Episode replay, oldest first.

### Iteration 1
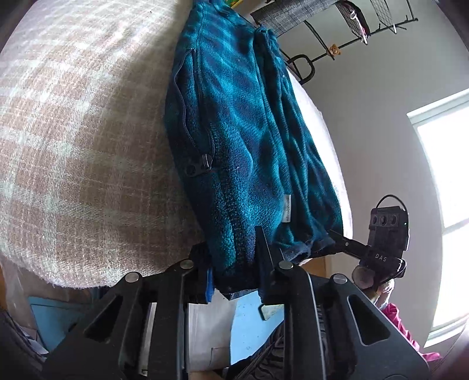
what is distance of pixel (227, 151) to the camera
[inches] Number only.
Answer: 4.2

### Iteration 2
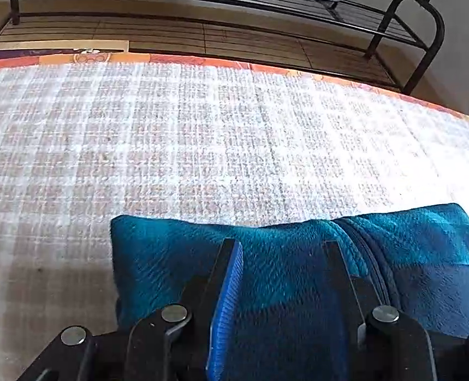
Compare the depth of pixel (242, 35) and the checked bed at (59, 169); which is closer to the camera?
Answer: checked bed at (59, 169)
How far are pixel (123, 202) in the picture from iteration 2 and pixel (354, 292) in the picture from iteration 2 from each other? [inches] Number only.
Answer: 9.4
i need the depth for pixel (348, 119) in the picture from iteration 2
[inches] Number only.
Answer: 16.8
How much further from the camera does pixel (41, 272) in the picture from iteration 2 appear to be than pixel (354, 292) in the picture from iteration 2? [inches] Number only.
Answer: 5.6
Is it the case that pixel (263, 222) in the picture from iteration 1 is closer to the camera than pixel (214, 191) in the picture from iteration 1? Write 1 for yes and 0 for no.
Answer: 0
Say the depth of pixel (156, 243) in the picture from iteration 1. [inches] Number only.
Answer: 4.8
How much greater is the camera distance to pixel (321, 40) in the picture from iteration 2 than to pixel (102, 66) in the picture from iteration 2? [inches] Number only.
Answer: 32.6
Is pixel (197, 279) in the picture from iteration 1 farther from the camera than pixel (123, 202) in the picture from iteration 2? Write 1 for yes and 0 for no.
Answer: 0
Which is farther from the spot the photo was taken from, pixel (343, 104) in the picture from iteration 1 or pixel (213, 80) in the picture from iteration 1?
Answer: pixel (343, 104) in the picture from iteration 1
